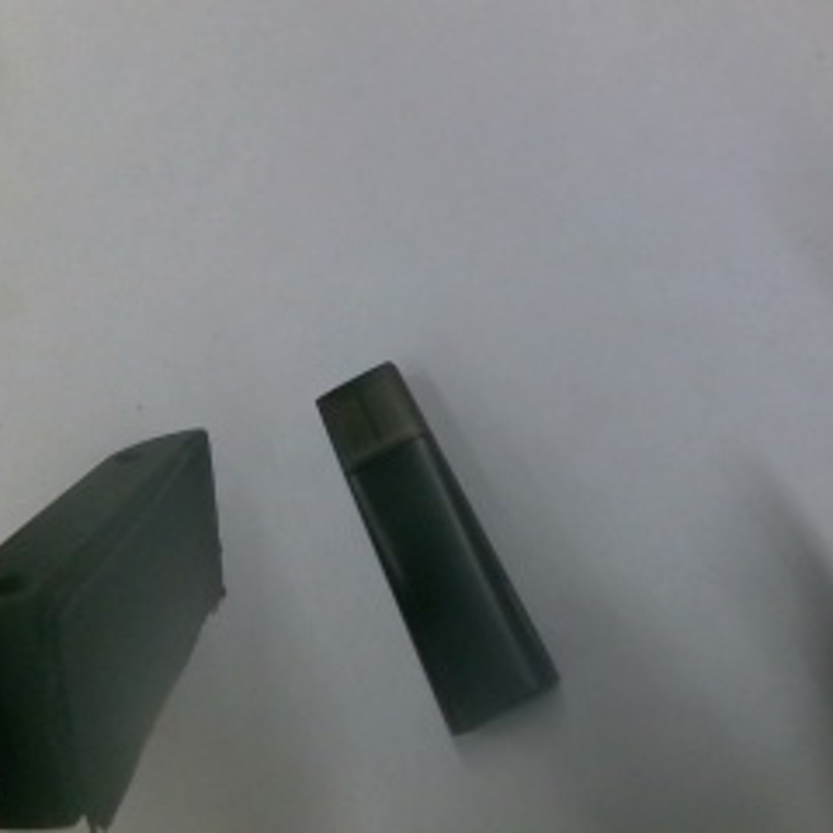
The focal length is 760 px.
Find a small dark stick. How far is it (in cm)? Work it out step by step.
Position in the image: (435, 543)
Edges: (359, 377), (507, 710)
Apparent size = √((507 − 359)² + (710 − 377)²) = 364 px
Actual size ≈ 6.0 cm
Distance = focal length × actual size / apparent size = 760 × 6.0 / 364 = 12.5 cm
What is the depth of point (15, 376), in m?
0.156
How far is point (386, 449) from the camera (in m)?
0.128
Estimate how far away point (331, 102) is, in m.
0.163
